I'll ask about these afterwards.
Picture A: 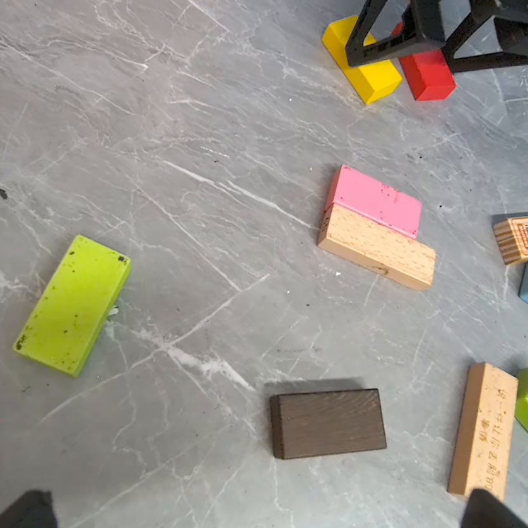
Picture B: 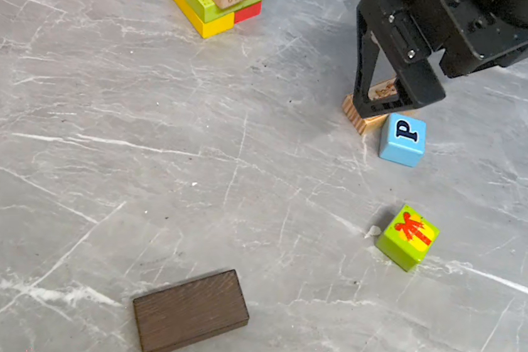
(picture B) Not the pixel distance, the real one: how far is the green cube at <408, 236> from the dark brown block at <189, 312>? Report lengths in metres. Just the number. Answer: 0.143
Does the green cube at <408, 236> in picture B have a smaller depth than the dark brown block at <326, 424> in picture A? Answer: no
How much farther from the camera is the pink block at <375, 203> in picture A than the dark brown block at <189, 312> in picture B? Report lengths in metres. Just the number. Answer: 0.039
